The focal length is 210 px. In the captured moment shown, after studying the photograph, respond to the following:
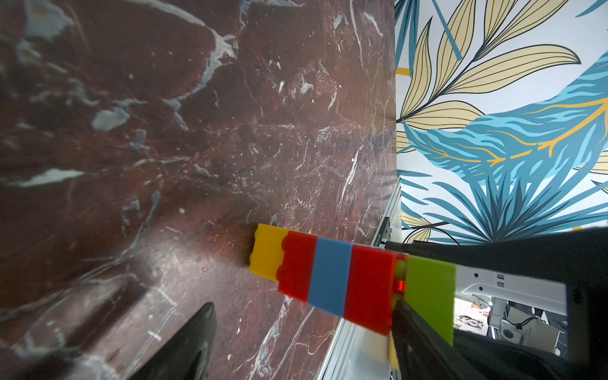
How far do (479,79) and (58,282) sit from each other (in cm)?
72.4

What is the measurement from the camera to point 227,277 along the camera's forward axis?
141mm

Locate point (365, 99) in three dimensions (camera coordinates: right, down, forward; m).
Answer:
(0.105, -0.143, 0.360)

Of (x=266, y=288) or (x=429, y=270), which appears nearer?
(x=429, y=270)

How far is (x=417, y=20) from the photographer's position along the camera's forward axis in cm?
52.1

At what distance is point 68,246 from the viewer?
79 mm

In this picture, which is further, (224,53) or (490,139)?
(490,139)

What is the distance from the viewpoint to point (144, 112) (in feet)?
0.317

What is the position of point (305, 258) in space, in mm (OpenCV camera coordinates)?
(1, 35, 113)

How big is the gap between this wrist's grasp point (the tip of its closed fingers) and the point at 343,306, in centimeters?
1.8

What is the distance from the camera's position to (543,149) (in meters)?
0.503

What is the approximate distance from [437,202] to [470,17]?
0.453 m

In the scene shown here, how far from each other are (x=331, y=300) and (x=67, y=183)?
0.375 feet

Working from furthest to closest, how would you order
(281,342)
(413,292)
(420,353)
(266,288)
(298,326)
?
(298,326), (281,342), (266,288), (413,292), (420,353)

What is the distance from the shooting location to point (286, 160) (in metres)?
0.187

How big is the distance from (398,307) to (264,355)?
5.54 inches

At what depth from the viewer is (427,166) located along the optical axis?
2.125 ft

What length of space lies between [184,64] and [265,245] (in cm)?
10.6

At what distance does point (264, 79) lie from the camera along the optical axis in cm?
15.8

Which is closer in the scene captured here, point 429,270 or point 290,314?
point 429,270

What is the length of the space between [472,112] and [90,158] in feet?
2.325

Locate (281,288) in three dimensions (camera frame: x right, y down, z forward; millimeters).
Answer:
(-12, 51, 118)

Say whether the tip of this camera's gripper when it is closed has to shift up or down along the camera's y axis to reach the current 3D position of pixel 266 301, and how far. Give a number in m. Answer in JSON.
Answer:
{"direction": "down", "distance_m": 0.036}

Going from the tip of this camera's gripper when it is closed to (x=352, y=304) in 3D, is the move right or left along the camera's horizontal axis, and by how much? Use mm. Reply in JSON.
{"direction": "right", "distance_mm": 22}

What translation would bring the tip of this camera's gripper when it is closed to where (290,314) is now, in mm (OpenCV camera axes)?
(-12, 64, 112)

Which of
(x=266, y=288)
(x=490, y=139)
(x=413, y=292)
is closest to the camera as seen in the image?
(x=413, y=292)

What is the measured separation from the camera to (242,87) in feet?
0.465
